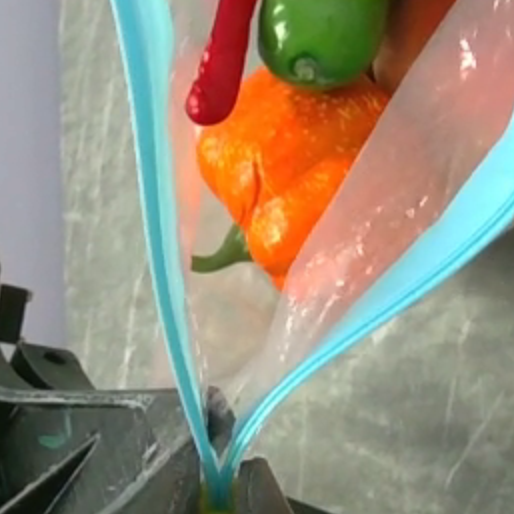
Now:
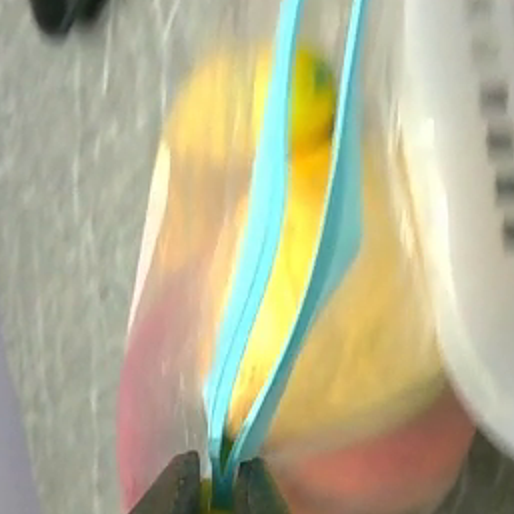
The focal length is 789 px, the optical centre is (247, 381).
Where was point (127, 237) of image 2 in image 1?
hidden
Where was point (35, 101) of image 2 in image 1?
out of view
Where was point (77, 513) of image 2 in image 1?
[106, 325]
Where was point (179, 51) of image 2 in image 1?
out of view
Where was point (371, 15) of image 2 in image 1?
out of view
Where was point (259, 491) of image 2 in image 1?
on the gripper
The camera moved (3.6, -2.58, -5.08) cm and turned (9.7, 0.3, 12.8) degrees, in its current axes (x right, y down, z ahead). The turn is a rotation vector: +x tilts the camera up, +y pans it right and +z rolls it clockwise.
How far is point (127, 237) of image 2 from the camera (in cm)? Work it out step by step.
Same point in image 1: hidden, so can't triangulate
Depth by eye: about 52.7 cm
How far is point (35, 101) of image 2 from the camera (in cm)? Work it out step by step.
Same point in image 1: out of view, so can't triangulate
Depth by eye: about 61.9 cm
